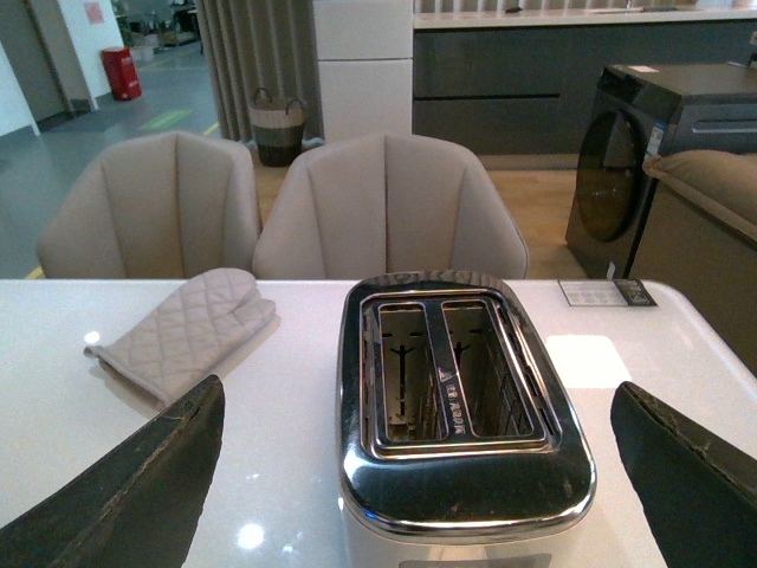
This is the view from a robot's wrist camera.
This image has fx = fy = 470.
Query: In the eye-in-hand camera, how far vertically is the toaster at <457, 414> from the gripper's approach line?
Result: 15.2 cm down
Query: Where does the toaster at <457, 414> sit, left or right, with respect to the gripper?
Result: right
Query: How far ahead of the fingertips, along the approach axis, is the toaster at <457, 414>?
Result: 14.6 cm
